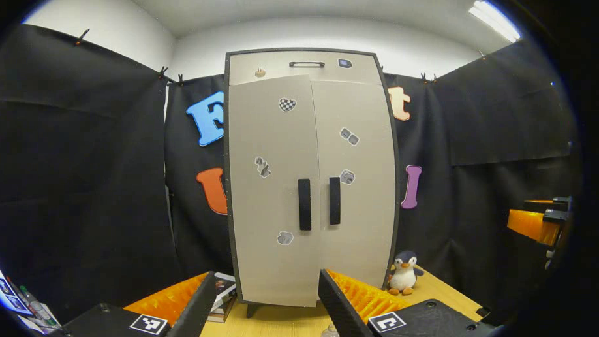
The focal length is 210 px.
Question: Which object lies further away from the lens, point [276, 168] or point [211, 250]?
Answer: Point [211, 250].

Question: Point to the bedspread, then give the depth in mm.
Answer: No bedspread visible.

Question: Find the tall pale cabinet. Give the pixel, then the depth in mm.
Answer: [306, 68], 600 millimetres

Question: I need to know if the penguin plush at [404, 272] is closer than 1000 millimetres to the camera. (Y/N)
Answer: Y.

